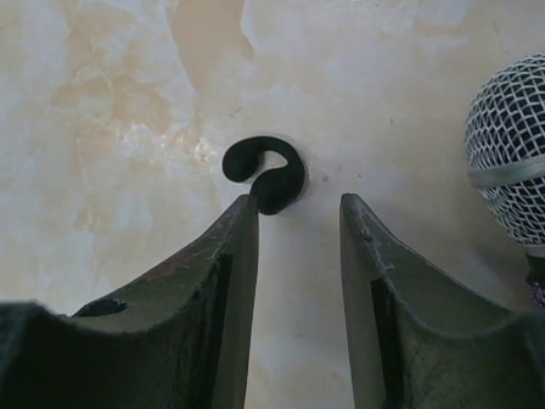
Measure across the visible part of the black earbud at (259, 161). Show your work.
True size ≈ 2.6 cm
Opposite edges: (240, 141), (295, 200)
Apparent size = sqrt((295 - 240)^2 + (200 - 141)^2) = 81 px
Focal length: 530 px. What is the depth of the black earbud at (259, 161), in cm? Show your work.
Depth = focal length * true size / apparent size = 530 * 2.6 / 81 = 17.0 cm
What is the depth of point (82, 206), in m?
0.182
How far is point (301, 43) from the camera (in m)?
0.181
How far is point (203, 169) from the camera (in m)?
0.180
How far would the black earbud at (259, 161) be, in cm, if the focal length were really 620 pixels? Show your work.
Depth = focal length * true size / apparent size = 620 * 2.6 / 81 = 19.9 cm
